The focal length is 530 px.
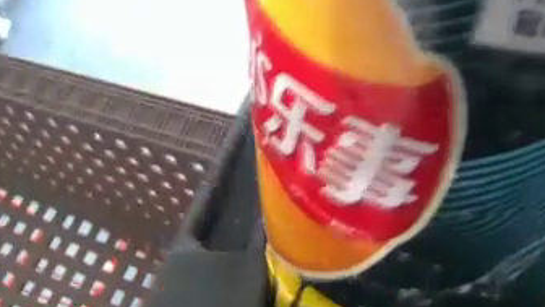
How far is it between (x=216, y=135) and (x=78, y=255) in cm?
10.9

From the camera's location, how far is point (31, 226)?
0.262m

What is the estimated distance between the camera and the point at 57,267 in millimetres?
251

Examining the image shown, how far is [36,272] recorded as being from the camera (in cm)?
25.2

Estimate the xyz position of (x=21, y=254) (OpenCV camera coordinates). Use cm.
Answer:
(-11.6, 4.6, 25.9)

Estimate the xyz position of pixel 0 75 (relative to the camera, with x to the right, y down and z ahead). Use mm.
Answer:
(-105, -31, 213)

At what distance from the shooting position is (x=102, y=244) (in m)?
0.250

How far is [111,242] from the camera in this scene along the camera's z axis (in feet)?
0.819

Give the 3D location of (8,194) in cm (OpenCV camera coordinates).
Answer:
(-12.9, 2.0, 27.4)

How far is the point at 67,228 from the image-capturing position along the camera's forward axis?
0.844ft

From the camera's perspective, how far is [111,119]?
0.192 meters

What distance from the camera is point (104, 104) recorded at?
196 mm

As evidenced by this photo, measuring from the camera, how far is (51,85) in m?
0.206
